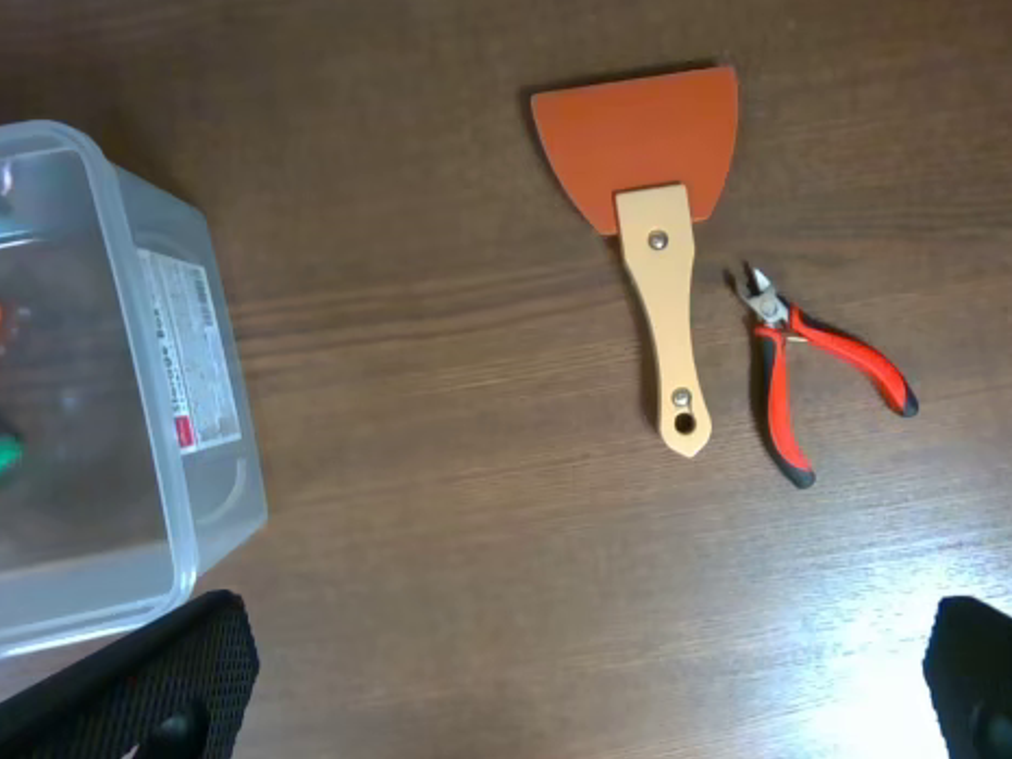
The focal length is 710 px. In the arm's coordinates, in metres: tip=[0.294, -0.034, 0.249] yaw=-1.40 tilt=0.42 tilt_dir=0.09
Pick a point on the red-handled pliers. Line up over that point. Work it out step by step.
Red-handled pliers: at (786, 325)
Spot straight below the gripper: (567, 434)
Error right in the picture ≈ 0.108 m
Error up in the picture ≈ 0.055 m
Picture right, in the arm's axes = (cos(yaw), sin(yaw)) = (cos(-1.40), sin(-1.40)) = (0.170, -0.985)
Picture up, in the arm's axes = (-sin(yaw), cos(yaw)) = (0.985, 0.170)
Move = error right * picture right + error up * picture up = 0.108 * (0.170, -0.985) + 0.055 * (0.985, 0.170) = (0.073, -0.097) m
Target = tip + move = (0.294, -0.034) + (0.073, -0.097) = (0.367, -0.131) m
Length of the move = sqrt(0.073^2 + (-0.097)^2) = 0.121 m
Lined up to begin with (within 0.02 m)? 0.121 >= 0.02, so no
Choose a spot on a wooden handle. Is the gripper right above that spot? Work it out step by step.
Wooden handle: at (656, 212)
Spot straight below the gripper: (567, 434)
Error right in the picture ≈ 0.041 m
Error up in the picture ≈ 0.109 m
Picture right, in the arm's axes = (cos(yaw), sin(yaw)) = (cos(-1.40), sin(-1.40)) = (0.170, -0.985)
Picture up, in the arm's axes = (-sin(yaw), cos(yaw)) = (0.985, 0.170)
Move = error right * picture right + error up * picture up = 0.041 * (0.170, -0.985) + 0.109 * (0.985, 0.170) = (0.114, -0.022) m
Target = tip + move = (0.294, -0.034) + (0.114, -0.022) = (0.408, -0.056) m
Length of the move = sqrt(0.114^2 + (-0.022)^2) = 0.116 m
Lined up (within 0.02 m)? 0.116 >= 0.02, so no
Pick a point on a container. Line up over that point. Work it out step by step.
Container: at (70, 555)
Spot straight below the gripper: (567, 434)
Error right in the picture ≈ -0.249 m
Error up in the picture ≈ -0.064 m
Picture right, in the arm's axes = (cos(yaw), sin(yaw)) = (cos(-1.40), sin(-1.40)) = (0.170, -0.985)
Picture up, in the arm's axes = (-sin(yaw), cos(yaw)) = (0.985, 0.170)
Move = error right * picture right + error up * picture up = -0.249 * (0.170, -0.985) + (-0.064) * (0.985, 0.170) = (-0.105, 0.234) m
Target = tip + move = (0.294, -0.034) + (-0.105, 0.234) = (0.189, 0.200) m
Length of the move = sqrt((-0.105)^2 + 0.234^2) = 0.256 m
Lined up to begin with (within 0.02 m)? 0.256 >= 0.02, so no
